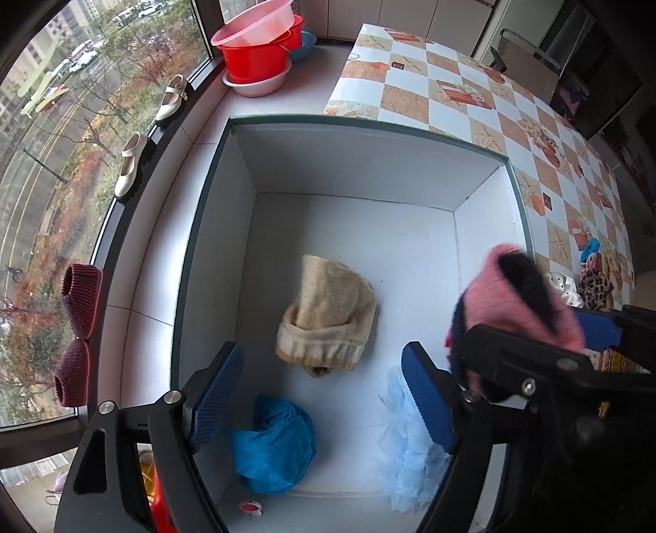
In this image, which is closer: pixel (x=335, y=264) or the blue cloth at (x=273, y=447)? Use a full sentence.
Between pixel (x=335, y=264) and the blue cloth at (x=273, y=447), the one that comes first in depth is the blue cloth at (x=273, y=447).
Given the beige knit sock at (x=328, y=316) and pixel (x=426, y=377), return the one closer to the camera. Use a full sentence.
In this photo, of the beige knit sock at (x=328, y=316) and pixel (x=426, y=377), the one closer to the camera is pixel (x=426, y=377).
Camera-to-pixel (x=253, y=290) range? Give it in metres. Use a full sentence.
Seen from the camera, pixel (x=253, y=290) lies at a depth of 0.21 m.
Please report the distance between the lens and pixel (x=462, y=219). Give it in metres. Use a full sentence.
Looking through the camera, pixel (x=462, y=219) is about 0.21 m away.
Has pixel (x=190, y=387) got more than 0.1 m of space between it and the camera?
No.
What depth would a depth sensor at the camera report for pixel (x=222, y=336)? Give it in metres. Use a full sentence.
Pixel (x=222, y=336) appears at a camera distance of 0.17 m.
